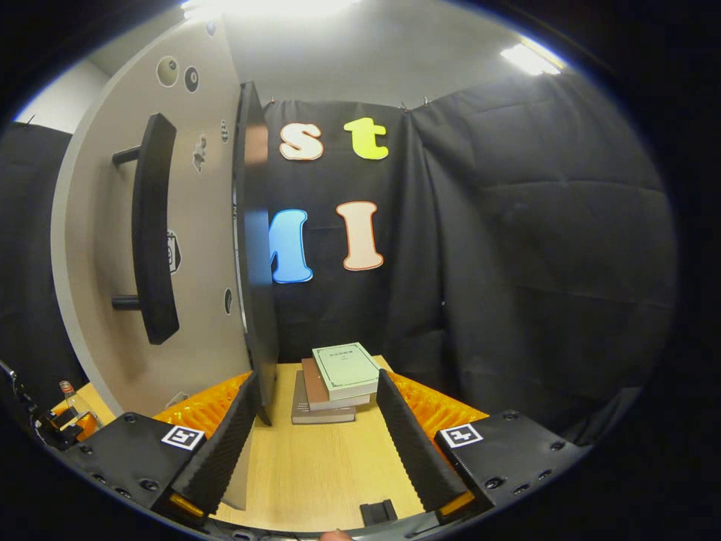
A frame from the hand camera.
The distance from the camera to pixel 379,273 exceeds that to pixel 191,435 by 834 mm.
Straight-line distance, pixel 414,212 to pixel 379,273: 292 mm.
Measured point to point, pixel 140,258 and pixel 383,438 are 566 mm apart.
